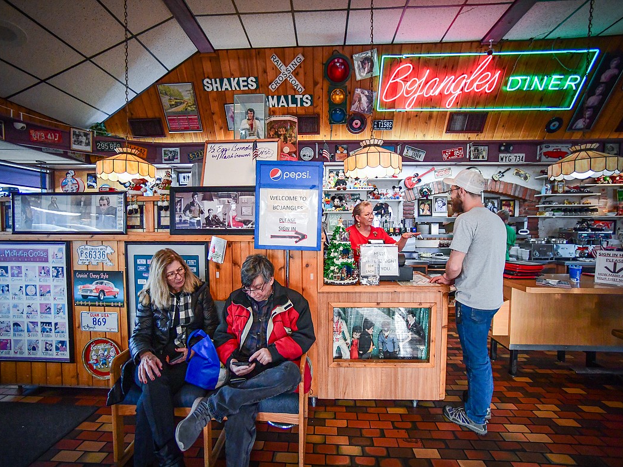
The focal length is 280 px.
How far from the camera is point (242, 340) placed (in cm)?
193

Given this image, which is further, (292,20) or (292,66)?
(292,66)

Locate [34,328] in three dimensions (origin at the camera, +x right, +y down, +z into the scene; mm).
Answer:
(-2507, 863, 2536)

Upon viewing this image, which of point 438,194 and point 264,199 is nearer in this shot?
point 264,199

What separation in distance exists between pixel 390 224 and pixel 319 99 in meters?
3.03

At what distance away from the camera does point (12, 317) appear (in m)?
2.54

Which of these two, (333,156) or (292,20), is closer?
(292,20)

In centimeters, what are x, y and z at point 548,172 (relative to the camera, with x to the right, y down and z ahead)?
(345, -88, 407)

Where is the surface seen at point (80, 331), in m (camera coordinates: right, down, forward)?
(-2.08, 0.88, 2.52)

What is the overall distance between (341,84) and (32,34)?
472 cm

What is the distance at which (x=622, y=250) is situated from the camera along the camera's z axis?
3024 millimetres

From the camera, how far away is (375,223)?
604cm

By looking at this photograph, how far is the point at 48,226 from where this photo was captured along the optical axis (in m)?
2.52

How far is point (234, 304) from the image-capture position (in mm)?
1951

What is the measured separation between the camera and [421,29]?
477cm

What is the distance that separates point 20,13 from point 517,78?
7.86m

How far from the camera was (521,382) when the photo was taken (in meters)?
2.85

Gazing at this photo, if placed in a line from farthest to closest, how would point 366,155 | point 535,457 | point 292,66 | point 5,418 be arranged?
point 292,66
point 366,155
point 5,418
point 535,457

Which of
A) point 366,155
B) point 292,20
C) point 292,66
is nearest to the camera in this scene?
point 366,155

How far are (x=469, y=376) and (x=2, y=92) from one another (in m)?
7.30

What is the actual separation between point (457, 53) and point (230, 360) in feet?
20.0

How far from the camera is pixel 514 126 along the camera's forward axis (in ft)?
19.5

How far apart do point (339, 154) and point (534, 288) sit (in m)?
4.22
